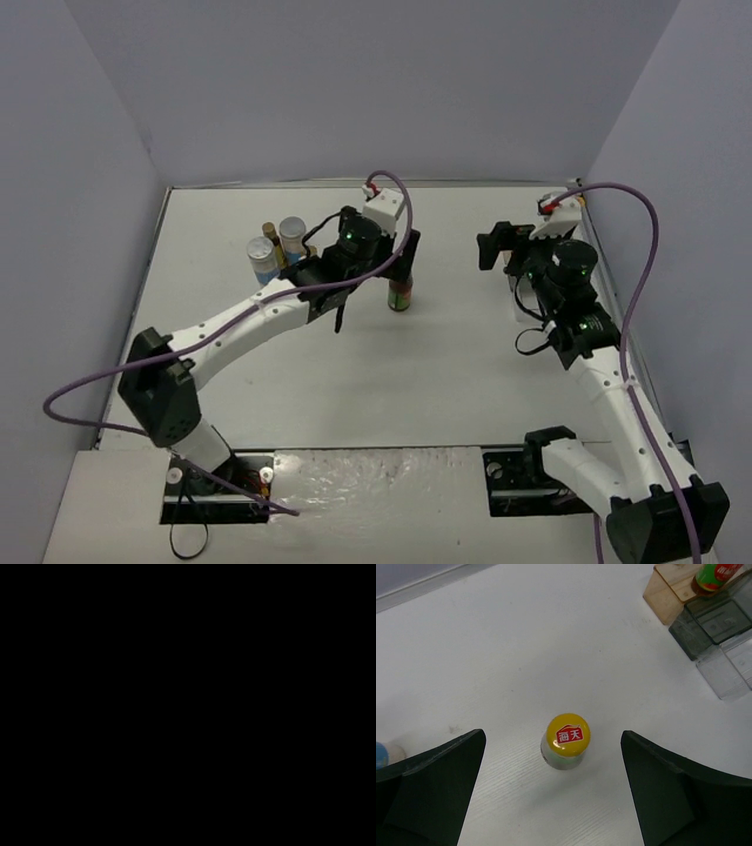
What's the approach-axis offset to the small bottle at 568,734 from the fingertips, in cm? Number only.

0.9

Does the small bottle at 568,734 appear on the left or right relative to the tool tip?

right

